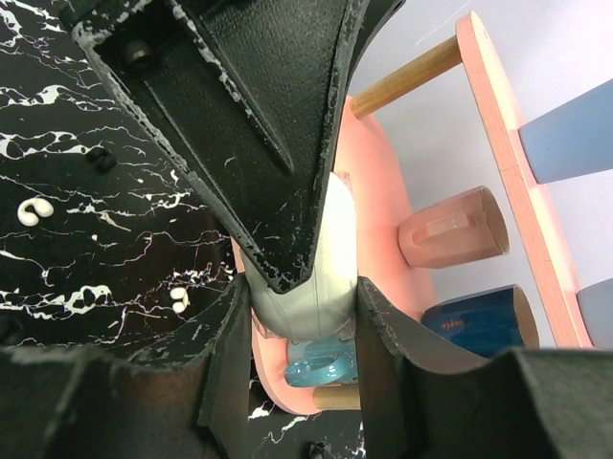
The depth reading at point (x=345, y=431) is fifty-nine centimetres.
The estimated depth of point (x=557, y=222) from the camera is forty-one centimetres.
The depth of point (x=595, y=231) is fifty-three centimetres.
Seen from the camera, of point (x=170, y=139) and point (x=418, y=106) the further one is point (x=418, y=106).
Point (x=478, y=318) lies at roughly thirty-nine centimetres from the camera.
